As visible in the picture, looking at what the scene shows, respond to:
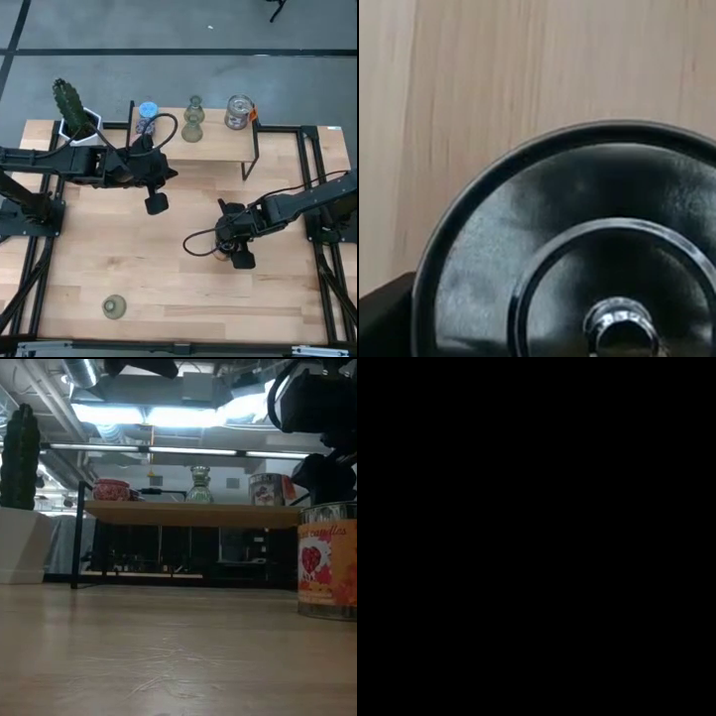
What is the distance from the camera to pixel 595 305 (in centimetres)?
8.9

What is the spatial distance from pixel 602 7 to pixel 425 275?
0.121 meters

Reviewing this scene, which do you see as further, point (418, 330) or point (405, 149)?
point (405, 149)

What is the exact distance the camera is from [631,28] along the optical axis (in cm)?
17.7

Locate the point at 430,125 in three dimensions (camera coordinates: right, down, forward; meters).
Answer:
(-0.036, -0.018, 0.185)

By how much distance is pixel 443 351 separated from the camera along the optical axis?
9.1 centimetres

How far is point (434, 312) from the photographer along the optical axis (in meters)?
0.092

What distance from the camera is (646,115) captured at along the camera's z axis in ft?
0.572

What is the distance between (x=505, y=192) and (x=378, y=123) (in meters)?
0.108

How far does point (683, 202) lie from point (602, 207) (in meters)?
0.014

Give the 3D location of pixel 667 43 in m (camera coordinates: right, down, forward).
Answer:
(0.043, -0.044, 0.175)

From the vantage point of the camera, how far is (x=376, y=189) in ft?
0.610

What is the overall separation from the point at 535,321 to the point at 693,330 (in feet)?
0.089

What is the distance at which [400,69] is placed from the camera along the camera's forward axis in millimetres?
187

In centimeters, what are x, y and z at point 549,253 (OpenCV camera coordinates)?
(0.2, 1.3, 9.1)

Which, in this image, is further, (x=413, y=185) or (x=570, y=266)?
(x=413, y=185)

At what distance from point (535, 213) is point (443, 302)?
0.022 metres

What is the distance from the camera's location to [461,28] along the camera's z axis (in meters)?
0.185

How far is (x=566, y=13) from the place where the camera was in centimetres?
18.1

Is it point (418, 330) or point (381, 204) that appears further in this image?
point (381, 204)

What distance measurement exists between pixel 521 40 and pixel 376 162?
6.5 cm
